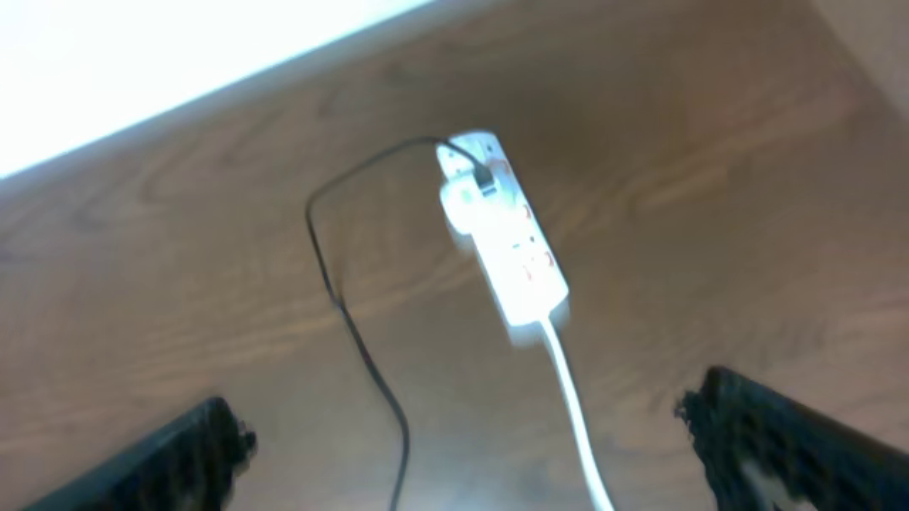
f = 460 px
Ignoring left-right and up-down, how far ahead of the fingers along the gripper's pointing direction is the white adapter located at (490, 215)?
[1] 35.5 cm
[2] 53.3 cm
[3] 15.7 cm
[4] 23.6 cm
Answer: 1
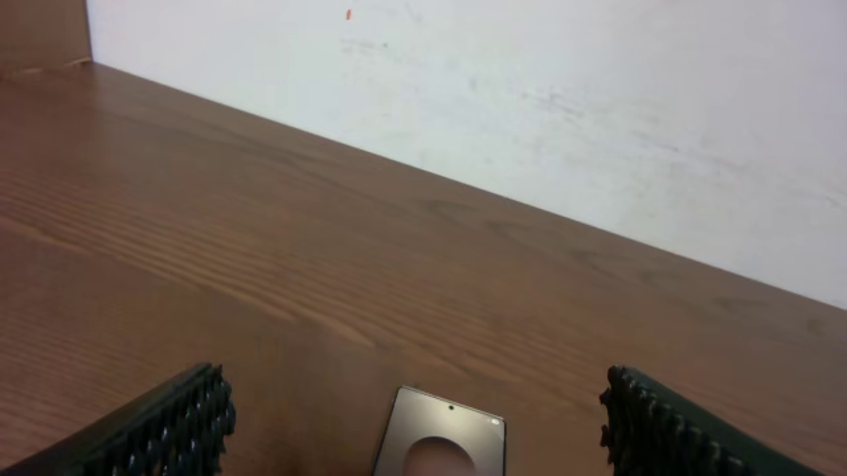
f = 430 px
Ignoring left-right and up-down, how far ahead of the fingers along the gripper's pointing direction is the phone located at (442, 436)?
[1] 16.4 cm
[2] 11.0 cm
Answer: 2
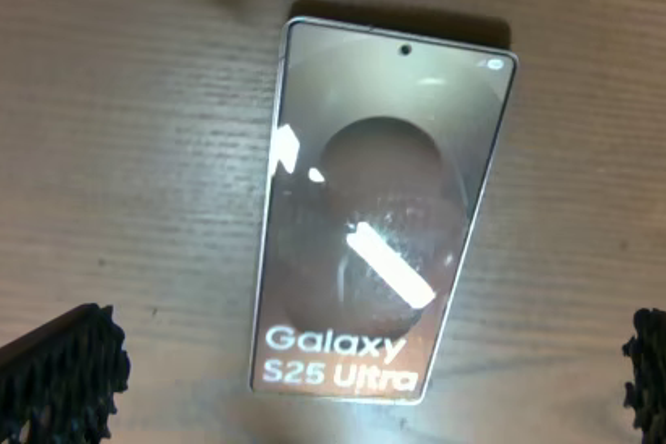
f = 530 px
Ignoring left-right and up-down, how far ahead of the fingers along the gripper's pointing direction is the phone located at (391, 98)?
[1] 9.5 cm
[2] 16.9 cm
[3] 30.0 cm
Answer: 1
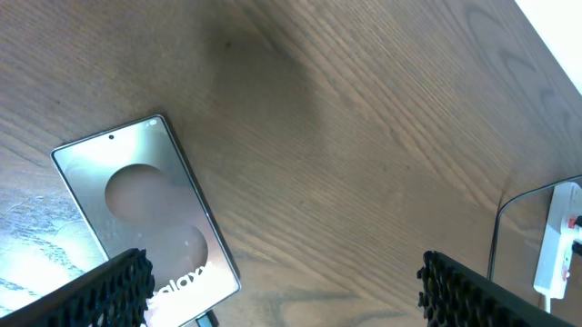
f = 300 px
Ignoring left-right and up-down, how far ahead of the fingers along the gripper's pointing direction is the phone located at (128, 178)?
[1] 8.3 cm
[2] 12.5 cm
Answer: 2
